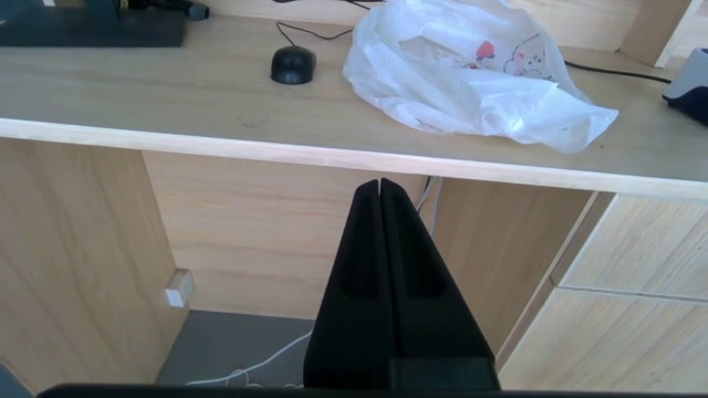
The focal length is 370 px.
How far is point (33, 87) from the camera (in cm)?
38.1
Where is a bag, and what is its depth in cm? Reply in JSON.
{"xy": [446, 81], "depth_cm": 30.7}
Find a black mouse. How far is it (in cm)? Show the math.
Position in the image: (293, 59)
Edges: (272, 62), (313, 69)
Size in pixels = sqrt((313 - 272)^2 + (69 - 62)^2) = 42 px
Actual size ≈ 4.9 cm
Distance = focal length * actual size / size in pixels = 370 * 4.9 / 42 = 43.2 cm
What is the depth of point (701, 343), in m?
0.453
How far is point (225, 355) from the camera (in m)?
1.121
